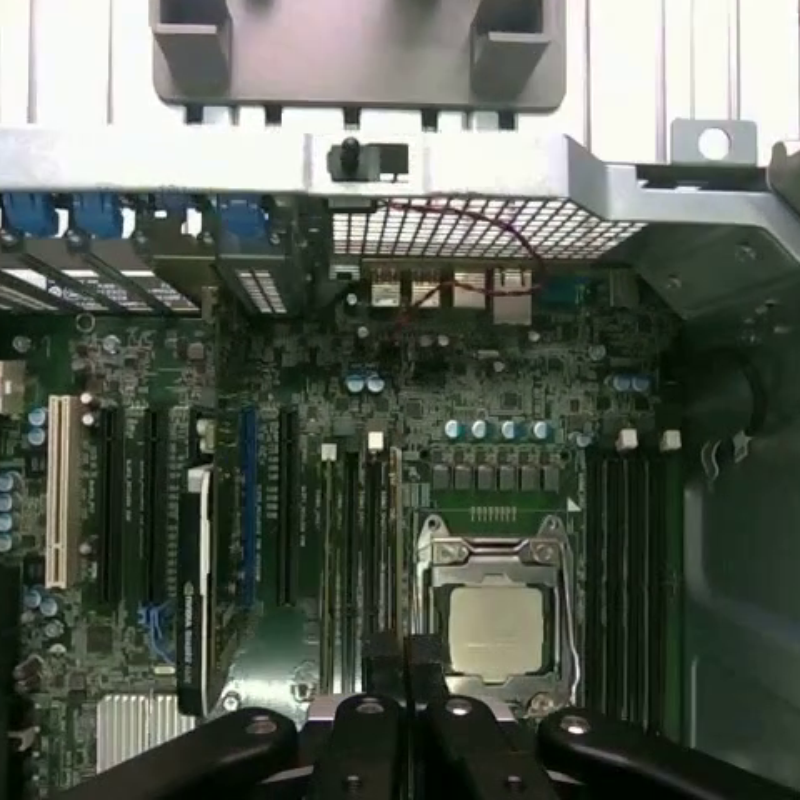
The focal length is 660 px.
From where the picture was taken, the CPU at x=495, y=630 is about 302 millimeters away.
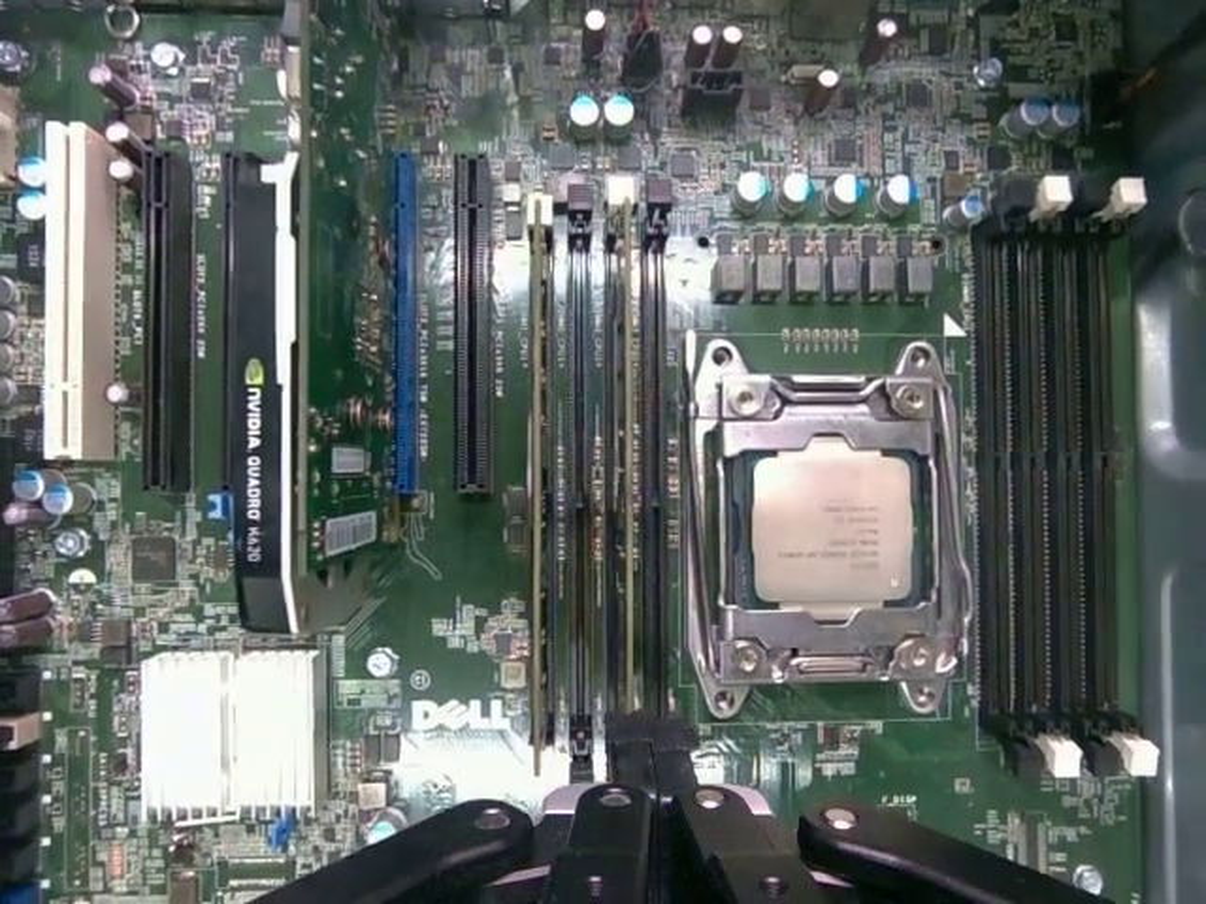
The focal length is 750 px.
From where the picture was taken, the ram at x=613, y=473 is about 203 millimeters away.
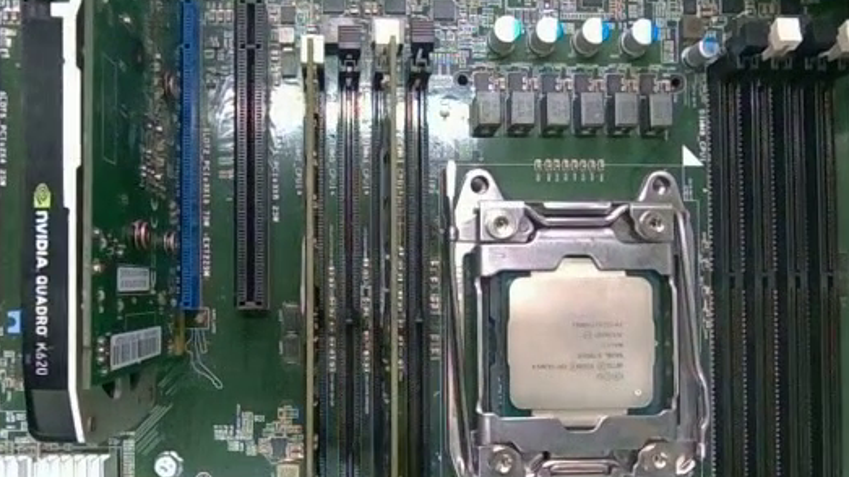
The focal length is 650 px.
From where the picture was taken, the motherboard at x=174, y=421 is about 190 millimeters away.
